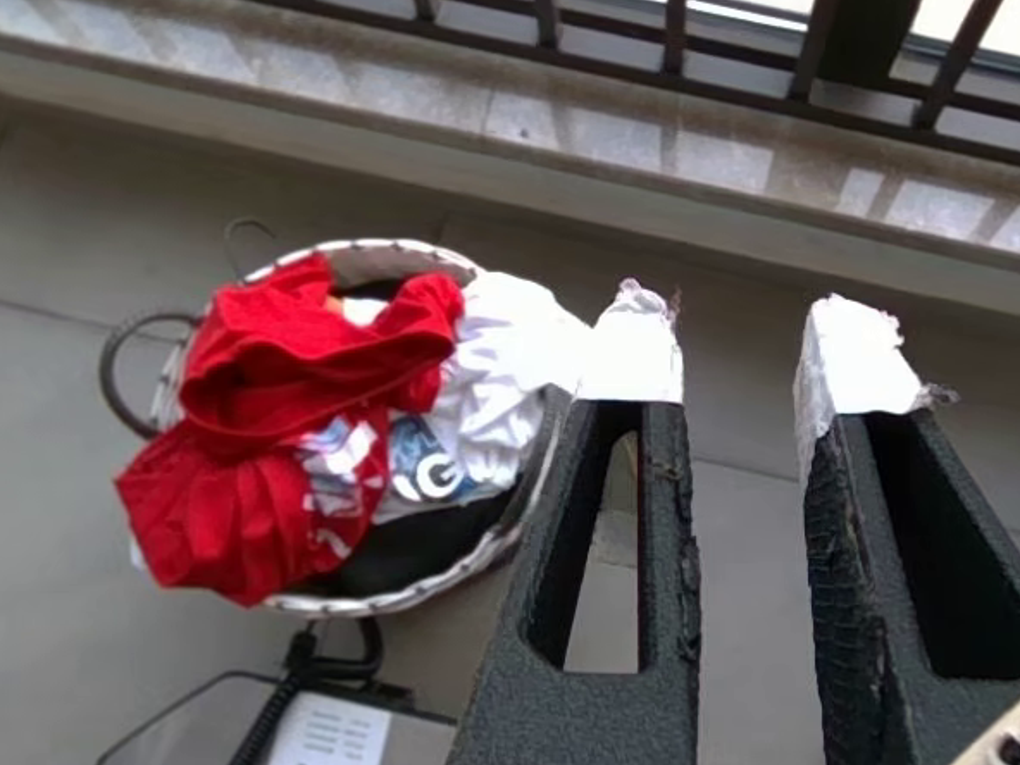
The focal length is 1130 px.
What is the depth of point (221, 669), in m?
1.328
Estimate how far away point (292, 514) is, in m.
0.983
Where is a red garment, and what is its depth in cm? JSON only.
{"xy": [300, 376], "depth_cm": 100.0}
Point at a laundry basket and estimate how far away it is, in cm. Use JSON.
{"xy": [376, 261], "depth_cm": 109.9}
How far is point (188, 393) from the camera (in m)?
0.971
